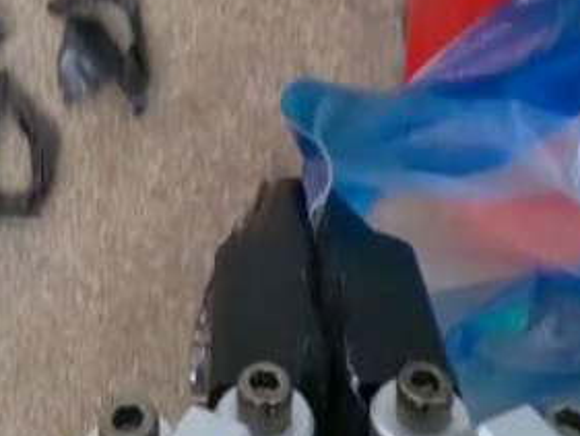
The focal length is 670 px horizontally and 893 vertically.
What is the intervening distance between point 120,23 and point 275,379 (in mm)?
302

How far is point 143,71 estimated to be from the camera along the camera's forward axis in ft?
1.188

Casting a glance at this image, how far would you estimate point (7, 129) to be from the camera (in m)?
0.347

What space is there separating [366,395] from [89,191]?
283mm

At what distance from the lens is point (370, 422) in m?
0.089

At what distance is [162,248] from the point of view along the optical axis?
0.351 meters

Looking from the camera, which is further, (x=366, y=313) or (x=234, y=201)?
(x=234, y=201)

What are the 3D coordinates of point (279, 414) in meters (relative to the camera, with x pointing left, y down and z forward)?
(0.001, 0.019, 0.088)

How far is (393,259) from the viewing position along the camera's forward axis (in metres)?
0.116

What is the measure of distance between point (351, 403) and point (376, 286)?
2.0cm

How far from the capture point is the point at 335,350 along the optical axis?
0.102 m

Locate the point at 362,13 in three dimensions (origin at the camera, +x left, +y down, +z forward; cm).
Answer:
(-4.1, -8.6, 38.2)

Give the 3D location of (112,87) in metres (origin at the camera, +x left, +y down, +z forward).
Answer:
(0.096, -0.053, 0.359)

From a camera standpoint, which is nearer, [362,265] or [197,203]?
[362,265]

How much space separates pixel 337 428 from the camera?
0.098 m

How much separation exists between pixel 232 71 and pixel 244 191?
0.166 feet

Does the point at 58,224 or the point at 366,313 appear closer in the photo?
the point at 366,313

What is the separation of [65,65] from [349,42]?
0.157 meters

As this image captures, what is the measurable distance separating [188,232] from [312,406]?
26.3 cm

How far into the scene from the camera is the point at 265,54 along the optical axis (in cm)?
37.2

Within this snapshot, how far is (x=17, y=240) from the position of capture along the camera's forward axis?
341mm
